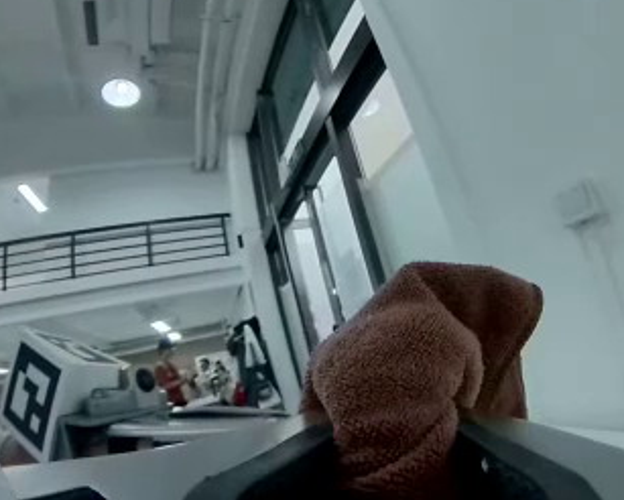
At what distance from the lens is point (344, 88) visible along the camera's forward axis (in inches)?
72.99

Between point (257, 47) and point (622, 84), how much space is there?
4.307 m

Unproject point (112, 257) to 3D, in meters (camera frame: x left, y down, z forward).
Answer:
(3.042, 0.096, 4.546)

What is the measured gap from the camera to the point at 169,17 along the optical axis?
11.868 ft

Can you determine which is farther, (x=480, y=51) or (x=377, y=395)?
(x=480, y=51)

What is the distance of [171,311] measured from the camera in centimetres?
473.5

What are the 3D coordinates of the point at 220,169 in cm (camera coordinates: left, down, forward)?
(167.3, -143.0, 559.3)

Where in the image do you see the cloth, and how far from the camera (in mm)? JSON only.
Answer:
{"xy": [417, 362], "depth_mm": 81}

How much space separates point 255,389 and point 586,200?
155.86 inches

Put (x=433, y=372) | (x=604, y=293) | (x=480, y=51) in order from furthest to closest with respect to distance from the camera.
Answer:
(x=480, y=51), (x=604, y=293), (x=433, y=372)

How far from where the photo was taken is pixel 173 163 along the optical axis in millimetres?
5473

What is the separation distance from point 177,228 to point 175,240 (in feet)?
0.711

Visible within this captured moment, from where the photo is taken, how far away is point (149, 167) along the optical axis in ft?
17.418

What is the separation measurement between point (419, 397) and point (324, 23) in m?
3.389

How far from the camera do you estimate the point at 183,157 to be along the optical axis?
17.984ft

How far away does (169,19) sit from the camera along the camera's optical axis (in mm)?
3646

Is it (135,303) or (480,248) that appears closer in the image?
(480,248)

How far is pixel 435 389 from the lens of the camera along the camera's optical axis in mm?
77
